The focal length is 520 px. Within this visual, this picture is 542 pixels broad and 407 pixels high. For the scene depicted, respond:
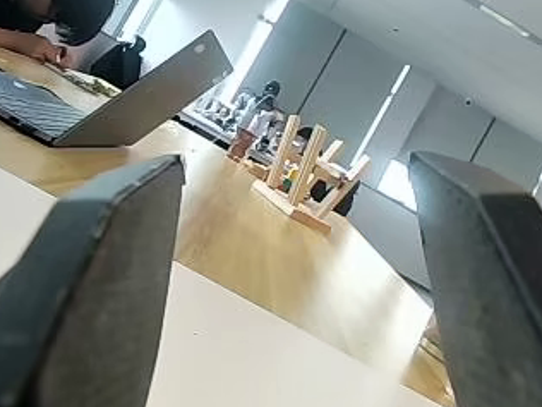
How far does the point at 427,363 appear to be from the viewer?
24.22 inches

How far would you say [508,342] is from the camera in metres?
0.07

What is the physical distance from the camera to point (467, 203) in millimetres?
75

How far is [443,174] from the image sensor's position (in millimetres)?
83

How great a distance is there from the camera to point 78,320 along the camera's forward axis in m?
0.06
